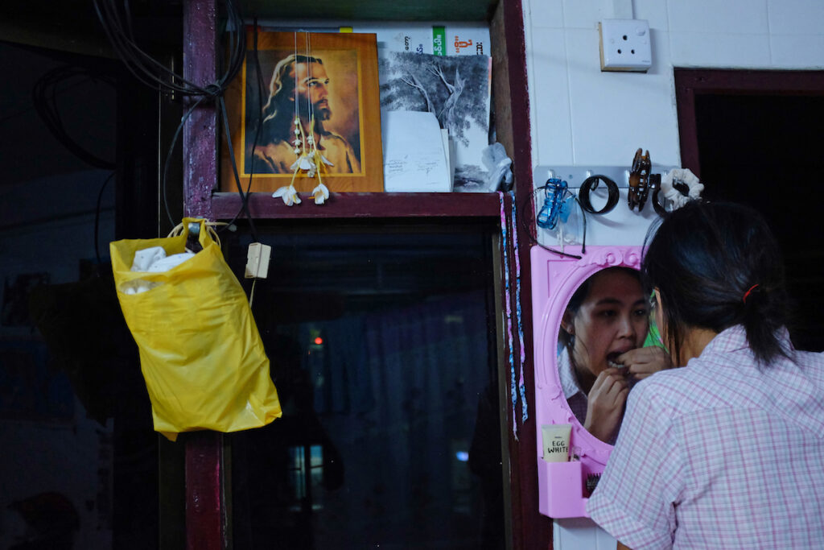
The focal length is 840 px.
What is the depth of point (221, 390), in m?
1.255
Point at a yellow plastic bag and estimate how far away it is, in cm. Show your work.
Location: (195, 338)
Endpoints: (152, 239), (235, 431)
Apparent size = sqrt((235 - 152)^2 + (431 - 239)^2) = 209 px
True size ≈ 31.0 cm
Depth = focal length * true size / apparent size = 840 * 31.0 / 209 = 124.6 cm
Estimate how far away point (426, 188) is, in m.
1.434
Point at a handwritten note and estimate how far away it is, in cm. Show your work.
Location: (414, 152)
Endpoints: (399, 110), (427, 192)
Apparent size = sqrt((427 - 399)^2 + (192 - 110)^2) = 87 px
True size ≈ 14.9 cm
Depth = focal length * true size / apparent size = 840 * 14.9 / 87 = 143.9 cm
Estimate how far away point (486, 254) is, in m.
1.464
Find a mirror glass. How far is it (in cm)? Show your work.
Location: (603, 346)
Endpoints: (591, 432), (614, 266)
Apparent size = sqrt((614 - 591)^2 + (432 - 266)^2) = 168 px
True size ≈ 28.4 cm
Depth = focal length * true size / apparent size = 840 * 28.4 / 168 = 142.0 cm
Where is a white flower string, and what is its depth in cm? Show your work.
Location: (305, 142)
Endpoints: (300, 202), (306, 34)
Apparent size = sqrt((306 - 300)^2 + (202 - 34)^2) = 168 px
True size ≈ 28.0 cm
Depth = focal length * true size / apparent size = 840 * 28.0 / 168 = 140.0 cm
